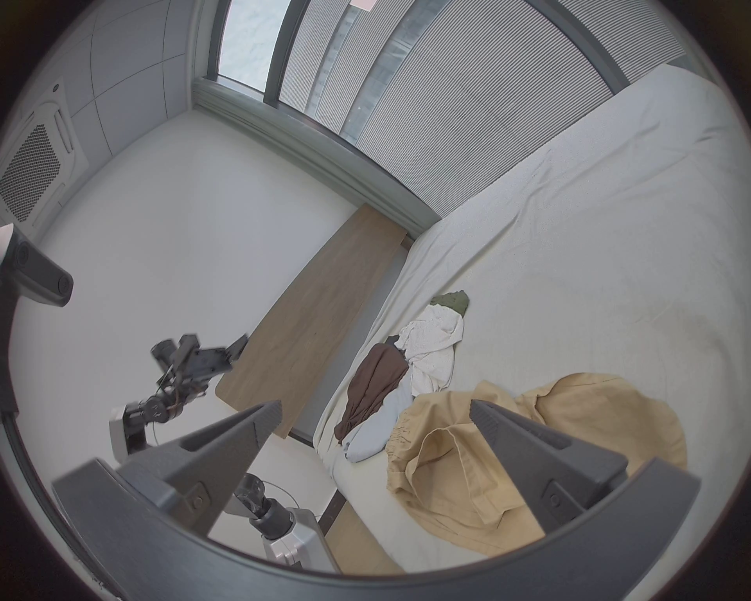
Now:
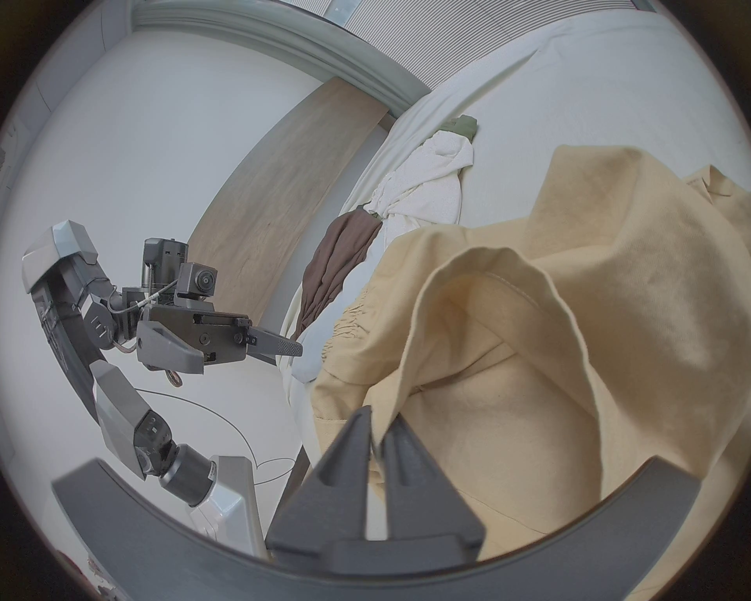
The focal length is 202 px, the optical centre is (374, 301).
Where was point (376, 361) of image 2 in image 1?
[413, 452]
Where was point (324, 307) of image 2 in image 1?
[370, 415]
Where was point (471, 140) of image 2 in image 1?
[463, 315]
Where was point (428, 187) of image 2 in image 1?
[436, 356]
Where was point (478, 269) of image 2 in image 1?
[441, 431]
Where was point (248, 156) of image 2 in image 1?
[300, 275]
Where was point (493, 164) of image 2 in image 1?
[471, 343]
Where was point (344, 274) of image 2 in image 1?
[384, 395]
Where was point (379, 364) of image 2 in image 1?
[414, 452]
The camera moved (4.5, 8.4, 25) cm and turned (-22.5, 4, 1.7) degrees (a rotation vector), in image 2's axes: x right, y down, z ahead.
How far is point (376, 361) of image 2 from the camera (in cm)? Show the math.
Same point in image 1: (413, 452)
Lens distortion: too large to triangulate
Estimated depth ≈ 10.3 cm
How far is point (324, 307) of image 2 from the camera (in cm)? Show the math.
Same point in image 1: (370, 415)
Lens distortion: too large to triangulate
Estimated depth ≈ 36.5 cm
